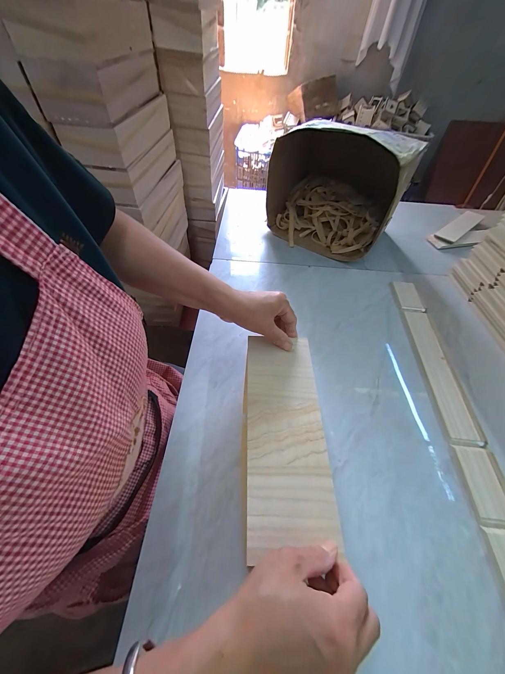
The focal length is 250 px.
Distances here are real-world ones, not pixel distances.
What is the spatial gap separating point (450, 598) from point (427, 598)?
0.028 m

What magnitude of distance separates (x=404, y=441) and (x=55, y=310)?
45.8 centimetres

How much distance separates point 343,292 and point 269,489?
45.1 centimetres

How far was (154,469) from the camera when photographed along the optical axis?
35.7cm

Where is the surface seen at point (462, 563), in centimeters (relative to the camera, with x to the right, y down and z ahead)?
(25.1, 27.1, 29.4)

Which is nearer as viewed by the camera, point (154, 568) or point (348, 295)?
point (154, 568)

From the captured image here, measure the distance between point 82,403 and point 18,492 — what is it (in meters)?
0.053

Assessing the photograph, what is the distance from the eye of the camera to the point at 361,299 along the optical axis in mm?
563

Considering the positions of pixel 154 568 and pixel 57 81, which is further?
pixel 57 81

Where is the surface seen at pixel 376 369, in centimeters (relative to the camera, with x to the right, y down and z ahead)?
(23.0, 6.0, 45.6)

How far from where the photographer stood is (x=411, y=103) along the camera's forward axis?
4.870 feet

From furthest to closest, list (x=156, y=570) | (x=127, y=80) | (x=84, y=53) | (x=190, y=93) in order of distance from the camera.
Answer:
(x=190, y=93), (x=127, y=80), (x=84, y=53), (x=156, y=570)

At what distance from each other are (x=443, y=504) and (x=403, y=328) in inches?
12.56

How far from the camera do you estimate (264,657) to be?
0.168 meters

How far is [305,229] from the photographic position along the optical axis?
2.278 feet

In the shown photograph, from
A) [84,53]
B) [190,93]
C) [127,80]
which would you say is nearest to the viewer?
[84,53]

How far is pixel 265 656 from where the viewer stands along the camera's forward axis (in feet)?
0.553

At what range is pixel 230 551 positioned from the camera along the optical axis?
292 mm

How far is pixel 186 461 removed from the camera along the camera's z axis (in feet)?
1.136

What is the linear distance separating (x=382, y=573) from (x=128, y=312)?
0.408m

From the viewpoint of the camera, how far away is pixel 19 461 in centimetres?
13.3

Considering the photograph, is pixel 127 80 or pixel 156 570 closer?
pixel 156 570

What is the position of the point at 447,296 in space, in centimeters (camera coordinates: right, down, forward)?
(47.8, -10.0, 60.0)
